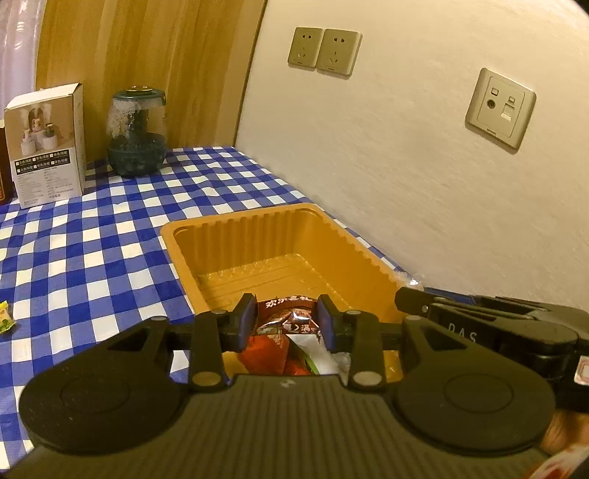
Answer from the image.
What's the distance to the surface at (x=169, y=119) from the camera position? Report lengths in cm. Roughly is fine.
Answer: 56 cm, roughly.
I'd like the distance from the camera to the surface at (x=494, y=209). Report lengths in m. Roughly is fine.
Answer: Its depth is about 0.29 m.
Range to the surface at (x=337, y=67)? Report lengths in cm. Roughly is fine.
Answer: The surface at (x=337, y=67) sits about 42 cm away.
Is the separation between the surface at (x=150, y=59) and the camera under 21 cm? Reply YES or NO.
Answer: NO
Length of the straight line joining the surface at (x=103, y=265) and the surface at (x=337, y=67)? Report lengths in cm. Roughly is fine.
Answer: 48 cm or so.
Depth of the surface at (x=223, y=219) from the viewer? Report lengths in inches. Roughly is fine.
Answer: 12 in.
